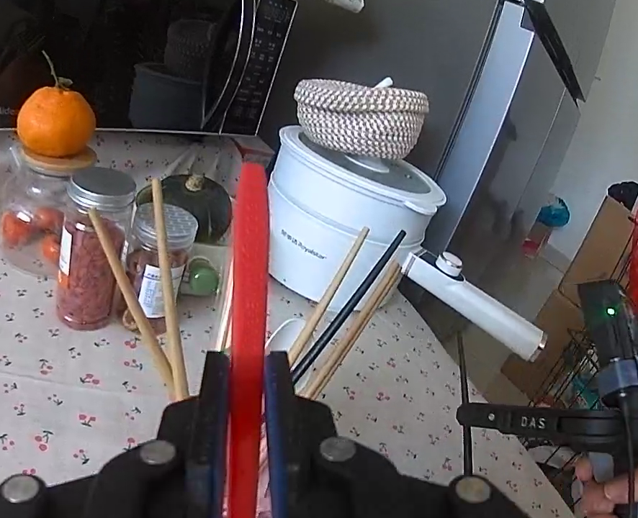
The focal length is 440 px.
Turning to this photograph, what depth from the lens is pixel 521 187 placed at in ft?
3.13

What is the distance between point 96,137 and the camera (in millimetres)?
538

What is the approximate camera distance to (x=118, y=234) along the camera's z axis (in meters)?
0.34

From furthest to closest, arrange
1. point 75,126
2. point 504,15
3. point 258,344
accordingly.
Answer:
point 504,15
point 75,126
point 258,344

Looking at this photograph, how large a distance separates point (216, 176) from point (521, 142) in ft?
1.90

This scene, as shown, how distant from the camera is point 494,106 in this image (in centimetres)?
62.6

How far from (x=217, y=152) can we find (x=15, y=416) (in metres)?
0.56

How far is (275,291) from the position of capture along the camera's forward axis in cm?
56.4

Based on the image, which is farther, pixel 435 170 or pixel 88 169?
pixel 435 170

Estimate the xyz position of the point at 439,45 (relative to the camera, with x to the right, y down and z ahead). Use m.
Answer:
(0.212, -0.349, 0.659)

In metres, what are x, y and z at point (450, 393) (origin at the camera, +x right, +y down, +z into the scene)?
(0.166, 0.163, 0.512)

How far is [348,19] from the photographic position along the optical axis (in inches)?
29.63

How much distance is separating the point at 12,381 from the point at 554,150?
1.25 metres

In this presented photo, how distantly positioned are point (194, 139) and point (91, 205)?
0.41 metres

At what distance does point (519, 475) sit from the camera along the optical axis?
0.41 metres

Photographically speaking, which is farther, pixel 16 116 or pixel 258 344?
pixel 16 116

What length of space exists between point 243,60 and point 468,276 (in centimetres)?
66.5

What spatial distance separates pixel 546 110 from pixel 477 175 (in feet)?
1.09

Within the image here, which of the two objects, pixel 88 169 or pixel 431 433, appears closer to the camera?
pixel 88 169

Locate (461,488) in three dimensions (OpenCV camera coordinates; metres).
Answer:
(0.027, 0.041, 0.070)

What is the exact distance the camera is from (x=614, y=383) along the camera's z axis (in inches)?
8.30

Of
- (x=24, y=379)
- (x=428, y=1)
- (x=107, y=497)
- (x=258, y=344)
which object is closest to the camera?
(x=107, y=497)

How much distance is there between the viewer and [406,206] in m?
0.49
